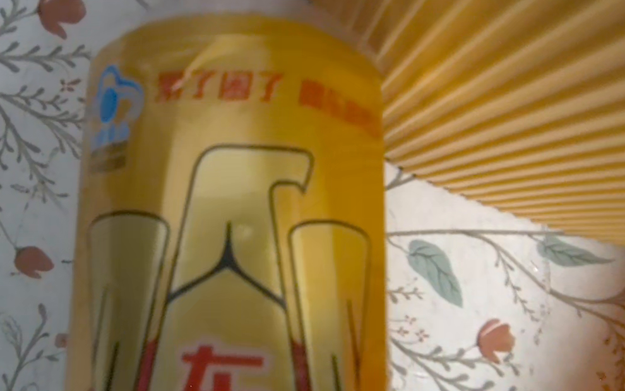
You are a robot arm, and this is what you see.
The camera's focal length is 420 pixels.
Question: Find the real distance, not the image one, between the white-capped yellow bottle at pixel column 231, row 247 and pixel column 361, row 302. Give it in inches. Round it.
Answer: approximately 1 inch

Question: Find the real distance, not the image one, between pixel column 230, row 177 and pixel column 451, row 180. Give it in inches. Round it.
Answer: approximately 3 inches

Question: Find the real distance, not the image one, between pixel column 24, row 364 and pixel column 191, row 133. Give it in inches. Round it.
Answer: approximately 4 inches

Question: is the camera less than 1 inch away from the white-capped yellow bottle at pixel column 231, row 247
Answer: no

Question: What is the depth value of pixel column 451, row 180, in inches? Round it.
Answer: approximately 5 inches

Question: the depth at pixel column 24, row 364, in inches? Round it.
Answer: approximately 4 inches

